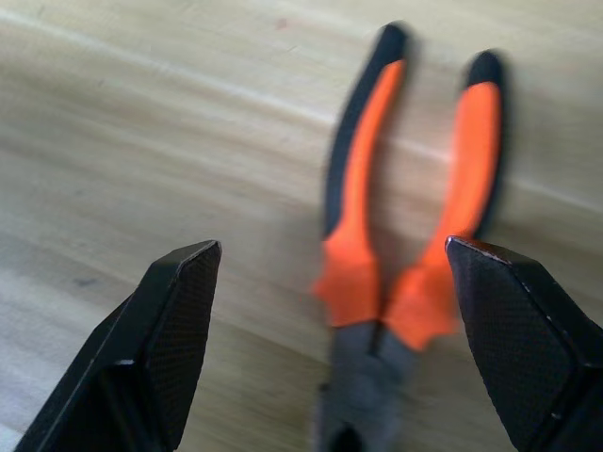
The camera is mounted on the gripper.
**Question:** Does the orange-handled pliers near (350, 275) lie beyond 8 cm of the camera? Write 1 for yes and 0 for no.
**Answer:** 1

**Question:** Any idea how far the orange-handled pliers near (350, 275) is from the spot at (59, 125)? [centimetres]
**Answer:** That's roughly 12.4 cm.

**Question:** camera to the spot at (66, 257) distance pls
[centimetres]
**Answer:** I'd estimate 13.1 cm.

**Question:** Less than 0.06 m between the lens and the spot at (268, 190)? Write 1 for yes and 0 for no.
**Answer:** 0

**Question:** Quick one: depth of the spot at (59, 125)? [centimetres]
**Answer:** The spot at (59, 125) sits about 14.1 cm away.

